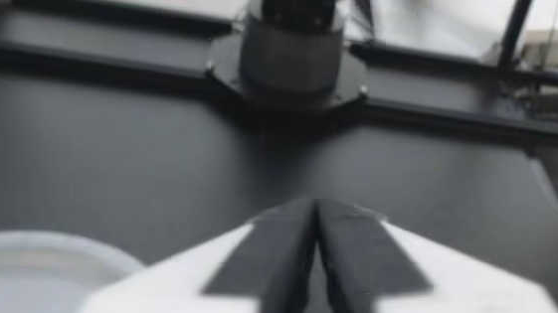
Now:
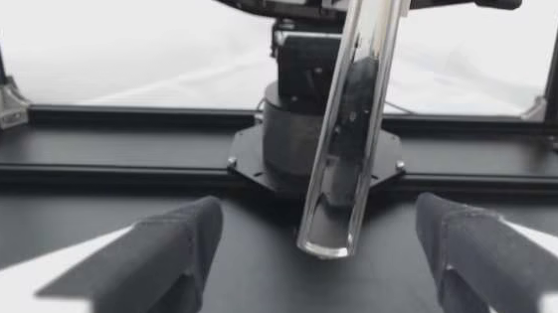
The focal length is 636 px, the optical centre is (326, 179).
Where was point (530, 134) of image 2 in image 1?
[483, 76]
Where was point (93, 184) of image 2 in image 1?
[77, 71]
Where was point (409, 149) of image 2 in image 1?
[374, 75]
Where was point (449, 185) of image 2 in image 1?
[404, 113]
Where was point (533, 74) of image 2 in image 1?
[496, 19]
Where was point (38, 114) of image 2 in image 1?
out of view
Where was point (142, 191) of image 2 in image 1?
[123, 84]
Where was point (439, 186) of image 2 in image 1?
[395, 113]
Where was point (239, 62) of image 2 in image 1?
out of view
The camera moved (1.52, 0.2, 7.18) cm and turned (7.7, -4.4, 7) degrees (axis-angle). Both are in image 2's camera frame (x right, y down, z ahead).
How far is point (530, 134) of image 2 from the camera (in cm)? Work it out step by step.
Match in image 1: (483, 76)
Lens distortion: small
Without the rotation = (483, 76) rotated by (-7.7, 4.4, -7) degrees = (524, 140)
Parallax in x = 524 - 530 = -6 px, too small to triangulate
Estimated depth ≈ 83.2 cm
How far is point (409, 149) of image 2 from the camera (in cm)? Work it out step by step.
Match in image 1: (374, 75)
Lens distortion: small
Without the rotation = (374, 75) rotated by (-7.7, 4.4, -7) degrees = (415, 153)
Parallax in x = 415 - 409 = 6 px, too small to triangulate
Estimated depth ≈ 78.6 cm
